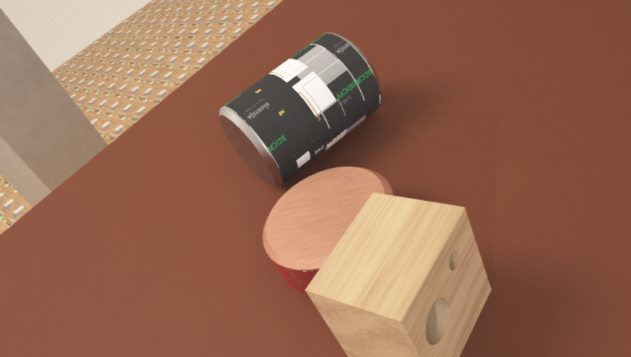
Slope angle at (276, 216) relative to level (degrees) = 0
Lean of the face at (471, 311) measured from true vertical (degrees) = 0
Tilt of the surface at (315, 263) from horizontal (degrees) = 45
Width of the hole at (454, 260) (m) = 0.01
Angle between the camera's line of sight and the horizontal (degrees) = 35
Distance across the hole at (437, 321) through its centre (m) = 0.02
